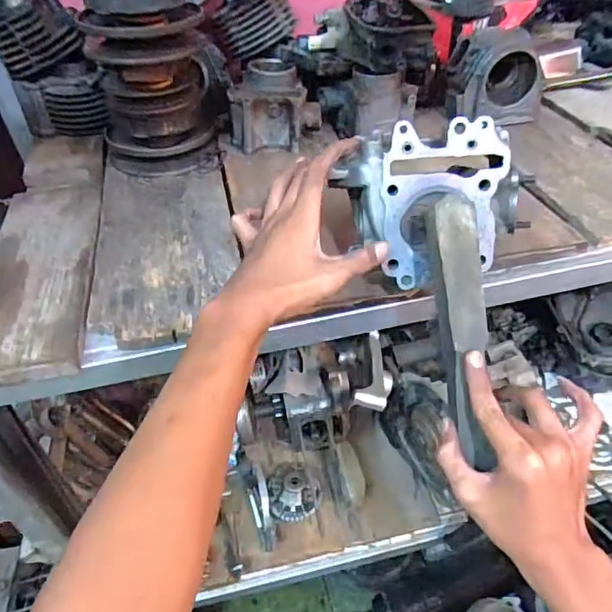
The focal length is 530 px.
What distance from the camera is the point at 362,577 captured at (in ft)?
4.094

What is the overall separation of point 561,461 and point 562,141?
50.7cm

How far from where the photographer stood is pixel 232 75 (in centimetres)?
79.7

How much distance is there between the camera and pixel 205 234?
1.889ft

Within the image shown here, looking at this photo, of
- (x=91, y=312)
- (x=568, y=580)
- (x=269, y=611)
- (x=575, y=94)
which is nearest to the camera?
(x=568, y=580)

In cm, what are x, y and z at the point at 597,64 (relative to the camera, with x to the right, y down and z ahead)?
(47.5, -39.4, 86.1)

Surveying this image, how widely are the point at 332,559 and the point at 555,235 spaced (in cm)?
65.0

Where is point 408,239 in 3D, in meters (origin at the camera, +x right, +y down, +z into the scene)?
(0.086, -0.056, 0.442)

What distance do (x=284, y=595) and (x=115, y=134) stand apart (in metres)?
1.098

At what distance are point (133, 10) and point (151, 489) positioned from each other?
0.504 m

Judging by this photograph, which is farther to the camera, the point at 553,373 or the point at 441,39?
the point at 553,373

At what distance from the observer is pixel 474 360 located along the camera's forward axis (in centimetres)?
39.5

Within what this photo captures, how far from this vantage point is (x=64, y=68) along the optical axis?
707 mm

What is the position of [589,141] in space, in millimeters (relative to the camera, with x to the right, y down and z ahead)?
(379, -221, 708)

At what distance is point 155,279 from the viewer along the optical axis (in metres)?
0.520

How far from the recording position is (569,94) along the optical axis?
0.812 metres

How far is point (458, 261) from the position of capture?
1.303ft

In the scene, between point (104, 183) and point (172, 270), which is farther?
point (104, 183)

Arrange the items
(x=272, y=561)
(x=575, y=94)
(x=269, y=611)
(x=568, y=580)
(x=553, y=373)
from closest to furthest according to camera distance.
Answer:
(x=568, y=580), (x=575, y=94), (x=272, y=561), (x=553, y=373), (x=269, y=611)

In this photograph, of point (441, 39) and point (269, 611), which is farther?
point (269, 611)

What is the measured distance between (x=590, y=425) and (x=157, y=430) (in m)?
0.312

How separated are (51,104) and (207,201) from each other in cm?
29.8

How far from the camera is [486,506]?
14.71 inches
